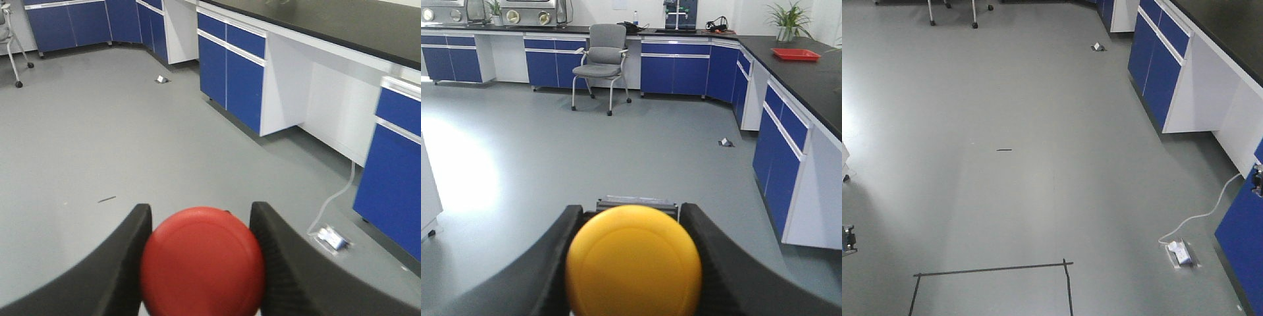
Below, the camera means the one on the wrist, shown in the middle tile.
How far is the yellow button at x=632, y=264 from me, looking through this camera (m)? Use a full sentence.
From the viewpoint of this photo, the yellow button at x=632, y=264 is 0.09 m away.
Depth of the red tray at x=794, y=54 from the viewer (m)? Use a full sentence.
The red tray at x=794, y=54 has a depth from the camera of 2.23 m.
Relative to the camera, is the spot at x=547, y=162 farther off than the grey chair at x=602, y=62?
No
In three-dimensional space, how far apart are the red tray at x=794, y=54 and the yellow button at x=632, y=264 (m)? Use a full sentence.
The yellow button at x=632, y=264 lies at a distance from the red tray at x=794, y=54 of about 2.51 m.
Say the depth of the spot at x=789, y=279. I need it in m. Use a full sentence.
From the look of it, the spot at x=789, y=279 is 1.46 m from the camera.
